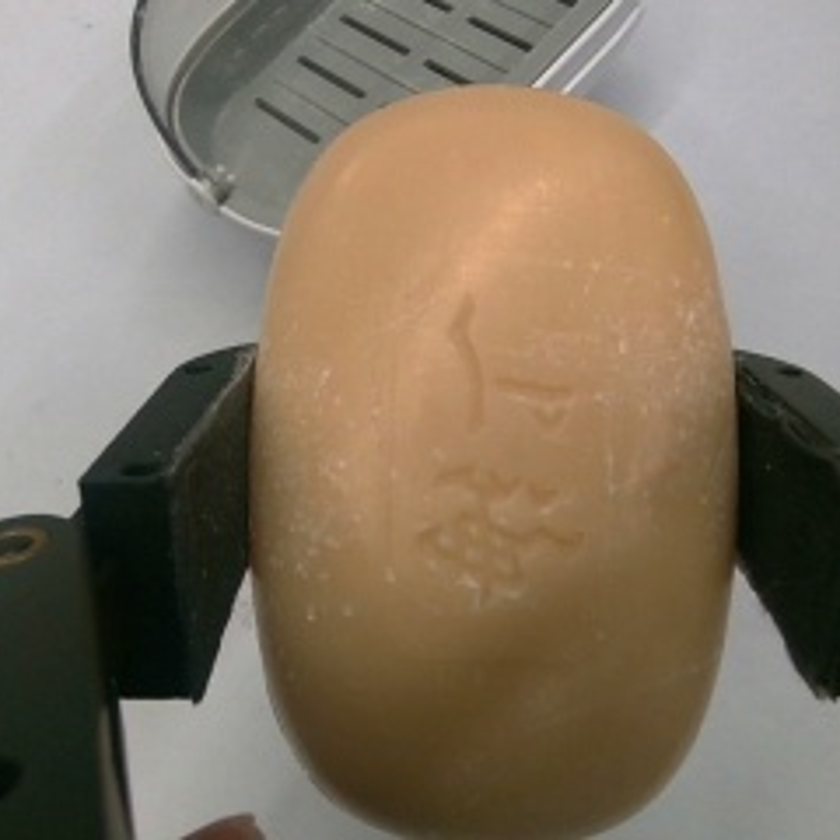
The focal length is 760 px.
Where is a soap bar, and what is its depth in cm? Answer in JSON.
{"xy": [495, 421], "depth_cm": 7.9}
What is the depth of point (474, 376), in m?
0.080
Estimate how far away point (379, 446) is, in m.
0.080
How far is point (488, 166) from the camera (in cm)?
8.8
